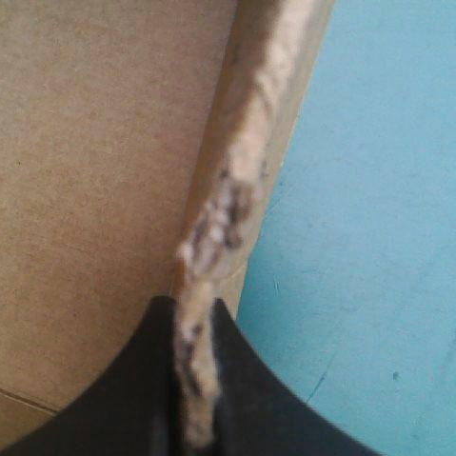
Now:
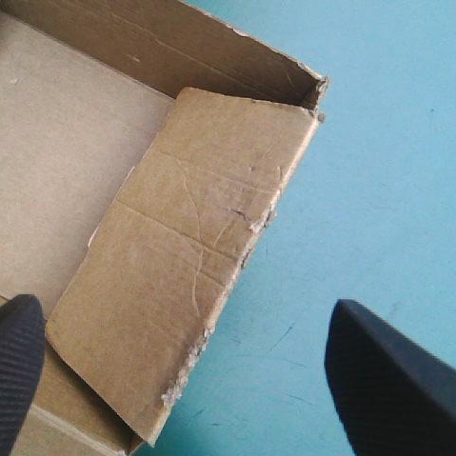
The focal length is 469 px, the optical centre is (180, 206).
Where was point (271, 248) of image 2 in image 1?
[281, 281]
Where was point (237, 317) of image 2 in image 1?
hidden
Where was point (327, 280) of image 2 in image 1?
[360, 310]
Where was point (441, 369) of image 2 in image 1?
on the gripper
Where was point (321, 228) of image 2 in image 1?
[340, 244]
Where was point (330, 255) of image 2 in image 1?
[359, 278]
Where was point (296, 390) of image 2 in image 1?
out of view
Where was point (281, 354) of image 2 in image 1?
hidden
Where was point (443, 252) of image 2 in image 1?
out of view
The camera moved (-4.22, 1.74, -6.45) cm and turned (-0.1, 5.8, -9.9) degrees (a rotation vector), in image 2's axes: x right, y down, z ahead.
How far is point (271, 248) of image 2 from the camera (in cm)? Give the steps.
Match in image 1: (281, 281)
Lens distortion: small
Corrected for the turn = (281, 281) rotated by (0.1, -5.8, 9.9) degrees = (218, 291)
Parallax in x = 218 - 271 = -53 px
Pixels from centre = 218 - 180 = 38 px
Depth = (focal length * move right - pixels from centre * move ahead) / parallax = (469 * (-4.22) - 38 * (-6.45)) / (-53) = (-1979.18 - (-245.1)) / (-53) = -1734.08 / (-53) = 32.7 cm
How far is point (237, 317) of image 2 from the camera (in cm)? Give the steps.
Match in image 1: hidden, so can't triangulate
Depth by eye: about 32.0 cm
